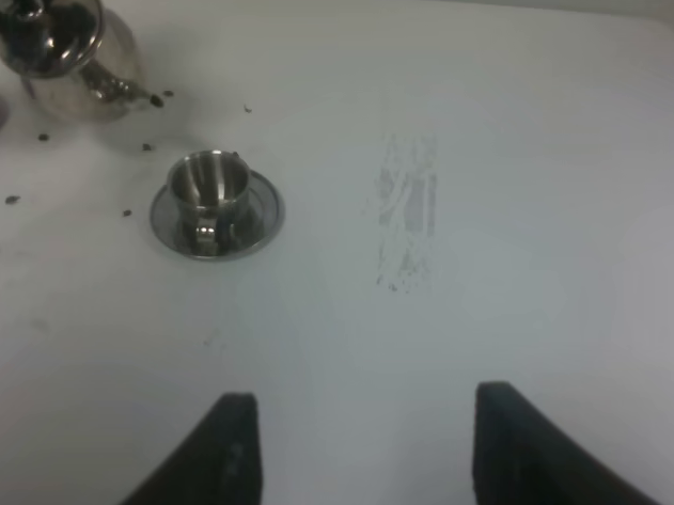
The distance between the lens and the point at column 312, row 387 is 39 cm.
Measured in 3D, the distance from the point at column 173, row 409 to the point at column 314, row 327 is 10 cm.
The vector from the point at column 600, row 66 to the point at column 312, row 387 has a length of 42 cm.
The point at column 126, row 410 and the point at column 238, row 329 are 8 cm apart.
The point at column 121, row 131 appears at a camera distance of 53 cm.
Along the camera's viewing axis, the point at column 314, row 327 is 41 cm out.
